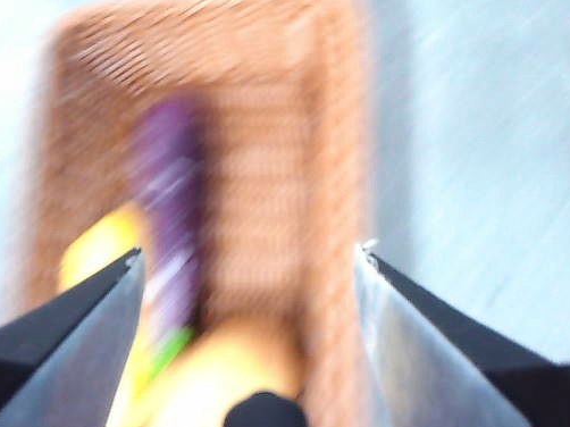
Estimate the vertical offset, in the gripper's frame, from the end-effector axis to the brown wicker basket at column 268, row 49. up: 2.5 cm
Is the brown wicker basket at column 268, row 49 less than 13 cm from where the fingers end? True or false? false
